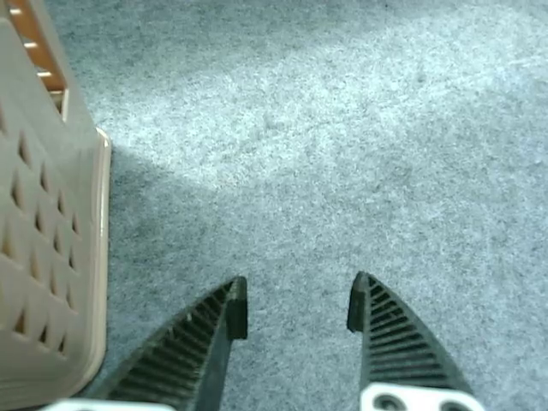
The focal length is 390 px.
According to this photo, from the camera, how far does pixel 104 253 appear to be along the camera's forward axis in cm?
21.9

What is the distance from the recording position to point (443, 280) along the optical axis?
22.2cm

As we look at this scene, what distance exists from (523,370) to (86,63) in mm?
341

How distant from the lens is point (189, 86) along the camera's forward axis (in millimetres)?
278

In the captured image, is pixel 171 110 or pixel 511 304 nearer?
pixel 511 304

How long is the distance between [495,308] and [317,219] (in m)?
0.112

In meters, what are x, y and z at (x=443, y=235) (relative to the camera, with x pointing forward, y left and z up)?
(0.237, -0.100, -0.018)

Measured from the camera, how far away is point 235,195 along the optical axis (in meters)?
0.240

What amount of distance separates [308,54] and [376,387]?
0.901 ft

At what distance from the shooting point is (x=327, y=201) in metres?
0.242

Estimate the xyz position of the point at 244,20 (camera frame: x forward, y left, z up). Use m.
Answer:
(0.317, 0.029, 0.153)

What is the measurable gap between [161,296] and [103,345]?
3.6 centimetres

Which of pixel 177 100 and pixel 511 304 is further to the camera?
pixel 177 100

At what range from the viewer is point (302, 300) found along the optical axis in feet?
0.702

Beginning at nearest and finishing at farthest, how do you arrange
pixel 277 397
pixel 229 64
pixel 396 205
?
pixel 277 397 < pixel 396 205 < pixel 229 64

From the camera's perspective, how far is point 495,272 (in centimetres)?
22.9

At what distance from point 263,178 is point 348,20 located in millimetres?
174

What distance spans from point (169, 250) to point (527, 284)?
0.687 ft

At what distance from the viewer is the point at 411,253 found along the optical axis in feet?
0.751

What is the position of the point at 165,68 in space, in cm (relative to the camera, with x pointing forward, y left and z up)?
(28.5, 8.4, 10.2)

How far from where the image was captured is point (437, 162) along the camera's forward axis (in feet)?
0.865

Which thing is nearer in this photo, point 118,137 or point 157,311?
point 157,311

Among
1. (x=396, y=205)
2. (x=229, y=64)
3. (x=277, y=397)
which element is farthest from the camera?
(x=229, y=64)
